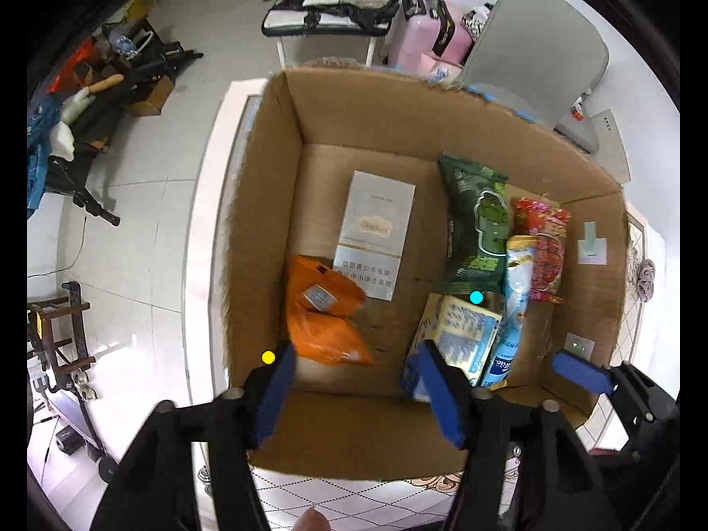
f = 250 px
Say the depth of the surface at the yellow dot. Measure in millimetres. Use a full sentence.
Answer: The surface at the yellow dot appears at a camera distance of 183 mm.
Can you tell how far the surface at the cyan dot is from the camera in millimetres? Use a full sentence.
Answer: From the lens, the surface at the cyan dot is about 217 mm away.
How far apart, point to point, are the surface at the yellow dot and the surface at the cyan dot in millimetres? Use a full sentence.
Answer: Between the surface at the yellow dot and the surface at the cyan dot, the distance is 191 mm.
